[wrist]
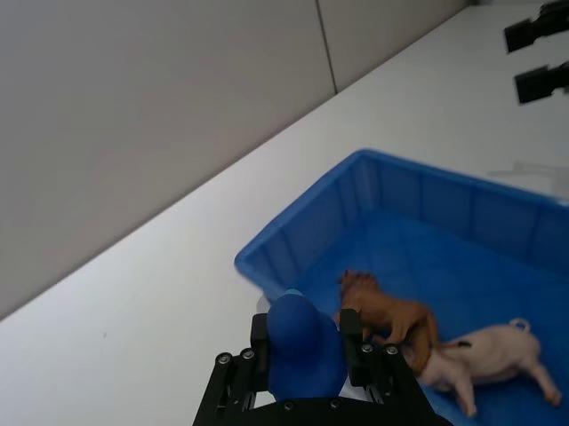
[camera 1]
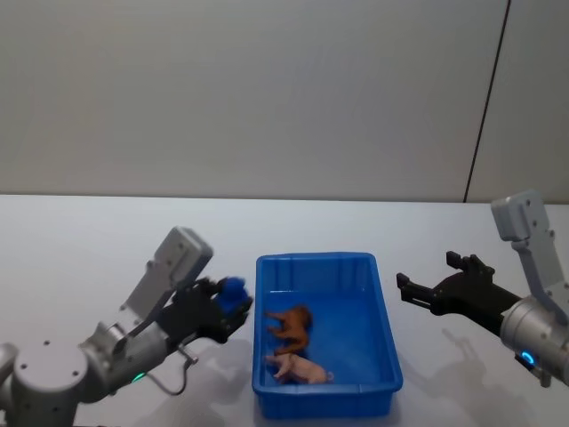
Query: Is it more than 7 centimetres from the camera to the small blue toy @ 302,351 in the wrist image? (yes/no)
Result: Yes
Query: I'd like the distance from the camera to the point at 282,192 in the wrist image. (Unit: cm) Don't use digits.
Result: Forty-five centimetres
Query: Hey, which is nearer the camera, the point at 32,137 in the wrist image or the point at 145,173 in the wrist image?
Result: The point at 32,137 in the wrist image
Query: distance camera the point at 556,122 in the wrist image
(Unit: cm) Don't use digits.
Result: Forty-one centimetres
